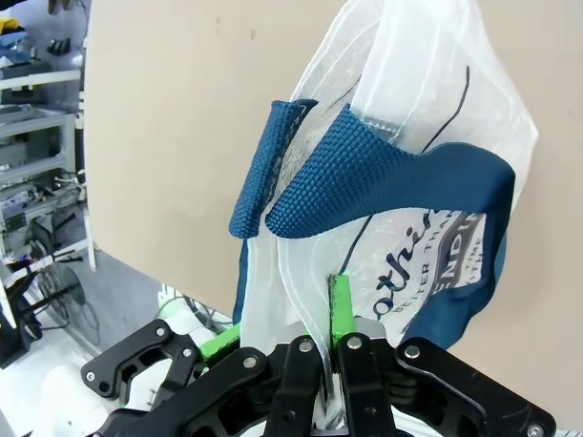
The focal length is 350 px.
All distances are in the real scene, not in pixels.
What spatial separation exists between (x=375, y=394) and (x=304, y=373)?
0.022 meters

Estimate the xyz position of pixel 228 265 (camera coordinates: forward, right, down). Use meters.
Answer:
(0.439, -0.081, 0.061)

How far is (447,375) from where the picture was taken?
0.088 meters

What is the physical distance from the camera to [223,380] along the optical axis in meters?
0.094

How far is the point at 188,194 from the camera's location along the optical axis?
0.438 metres

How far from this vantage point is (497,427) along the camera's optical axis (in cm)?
6.8

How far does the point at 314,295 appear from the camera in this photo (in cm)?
12.2

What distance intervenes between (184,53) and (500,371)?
1.739 ft

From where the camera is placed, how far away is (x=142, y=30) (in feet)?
1.351

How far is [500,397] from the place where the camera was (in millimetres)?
77

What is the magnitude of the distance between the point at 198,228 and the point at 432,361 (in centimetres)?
38.8

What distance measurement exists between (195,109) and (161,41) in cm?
11.7

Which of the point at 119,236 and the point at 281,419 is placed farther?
the point at 119,236

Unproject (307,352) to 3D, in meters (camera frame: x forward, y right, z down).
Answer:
(0.103, 0.005, 0.042)

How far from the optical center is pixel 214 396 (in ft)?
0.288

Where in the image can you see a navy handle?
(371, 181)

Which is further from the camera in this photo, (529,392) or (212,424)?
(529,392)

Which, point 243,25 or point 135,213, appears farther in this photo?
point 135,213
